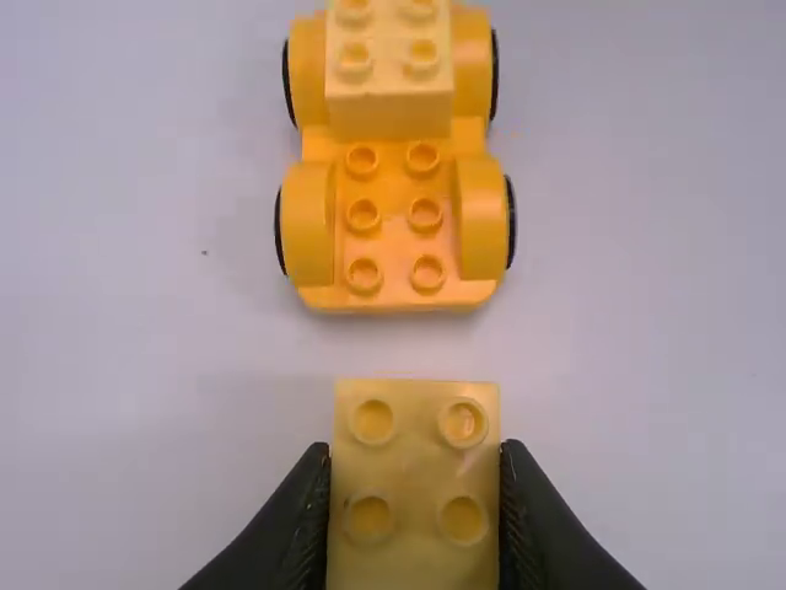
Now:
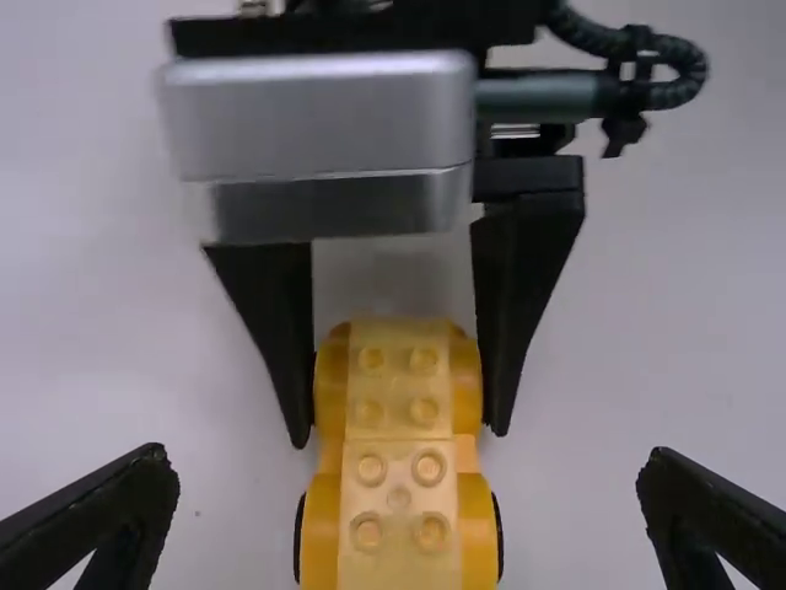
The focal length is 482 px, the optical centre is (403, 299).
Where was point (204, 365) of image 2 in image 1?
[207, 96]
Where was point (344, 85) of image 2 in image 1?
out of view
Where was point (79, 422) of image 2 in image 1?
[69, 153]
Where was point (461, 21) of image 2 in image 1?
moved
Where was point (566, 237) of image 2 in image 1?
moved
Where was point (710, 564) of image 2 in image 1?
on the gripper
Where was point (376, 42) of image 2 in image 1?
moved
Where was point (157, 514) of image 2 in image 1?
on the gripper
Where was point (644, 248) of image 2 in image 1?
out of view
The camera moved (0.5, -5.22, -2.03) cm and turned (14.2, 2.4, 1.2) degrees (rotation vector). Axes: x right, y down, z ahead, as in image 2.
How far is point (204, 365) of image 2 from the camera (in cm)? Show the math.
Same point in image 1: (207, 96)
Lens distortion: small
Without the rotation = (207, 96) rotated by (-14.2, -2.4, -1.2) degrees = (194, 228)
Shift in y = 228 - 365 = -137 px
Pixels from centre = 228 - 299 = -71 px
Depth = (focal length * move down - pixels from centre * move ahead) / shift = (482 * (-5.22) - (-71) * (-2.03)) / (-137) = (-2516.04 - 144.13) / (-137) = -2660.17 / (-137) = 19.4 cm
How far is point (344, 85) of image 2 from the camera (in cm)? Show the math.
Same point in image 1: out of view, so can't triangulate
Estimated depth ≈ 5.9 cm
